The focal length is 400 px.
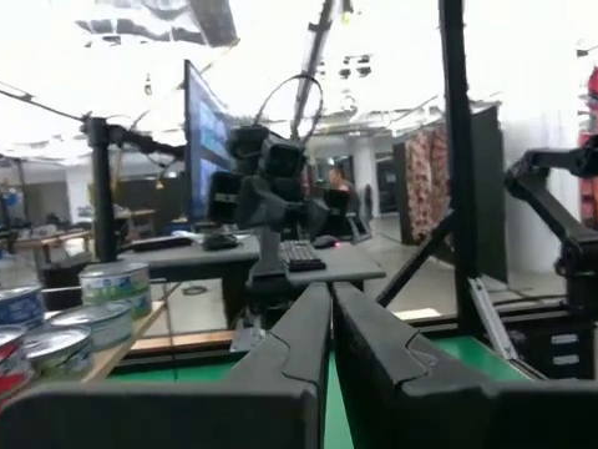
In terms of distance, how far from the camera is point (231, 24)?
13.390 feet

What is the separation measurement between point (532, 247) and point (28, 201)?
553.2 cm

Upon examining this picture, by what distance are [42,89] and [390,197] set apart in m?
4.32

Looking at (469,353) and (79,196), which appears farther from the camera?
(79,196)

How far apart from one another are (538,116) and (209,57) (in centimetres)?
339.1

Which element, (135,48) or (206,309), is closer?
(206,309)

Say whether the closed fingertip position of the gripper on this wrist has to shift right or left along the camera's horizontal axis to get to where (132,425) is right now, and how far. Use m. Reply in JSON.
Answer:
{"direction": "left", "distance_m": 0.024}

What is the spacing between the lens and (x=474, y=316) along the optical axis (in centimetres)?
73.6

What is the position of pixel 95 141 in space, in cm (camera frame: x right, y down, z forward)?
(-55.1, -22.4, 108.1)

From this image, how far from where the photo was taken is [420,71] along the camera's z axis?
499.4cm

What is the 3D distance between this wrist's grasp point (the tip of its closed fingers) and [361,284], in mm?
993

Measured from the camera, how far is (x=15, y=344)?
10.40 inches

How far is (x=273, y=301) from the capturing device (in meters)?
0.71

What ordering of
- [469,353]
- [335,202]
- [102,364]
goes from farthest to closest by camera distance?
[469,353] > [335,202] > [102,364]

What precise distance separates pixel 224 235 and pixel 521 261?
3583mm

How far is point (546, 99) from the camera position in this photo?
363.0cm

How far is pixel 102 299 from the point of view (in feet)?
1.62

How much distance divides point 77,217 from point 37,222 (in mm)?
424

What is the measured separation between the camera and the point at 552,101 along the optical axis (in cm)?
358.7

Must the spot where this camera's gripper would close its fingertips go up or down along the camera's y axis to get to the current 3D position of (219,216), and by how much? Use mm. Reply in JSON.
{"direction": "up", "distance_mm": 30}

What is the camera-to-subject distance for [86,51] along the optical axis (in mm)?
4089

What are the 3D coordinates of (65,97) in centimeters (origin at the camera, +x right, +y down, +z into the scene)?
(-274.0, -148.1, 467.7)

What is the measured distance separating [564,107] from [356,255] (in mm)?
3275

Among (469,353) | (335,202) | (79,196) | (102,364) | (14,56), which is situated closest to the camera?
(102,364)

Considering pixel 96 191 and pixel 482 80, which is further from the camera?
pixel 482 80

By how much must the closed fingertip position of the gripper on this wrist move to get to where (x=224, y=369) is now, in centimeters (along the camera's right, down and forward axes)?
(-13.6, 22.8, 57.6)

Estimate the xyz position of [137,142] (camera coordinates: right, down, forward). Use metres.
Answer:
(-0.488, -0.246, 1.214)
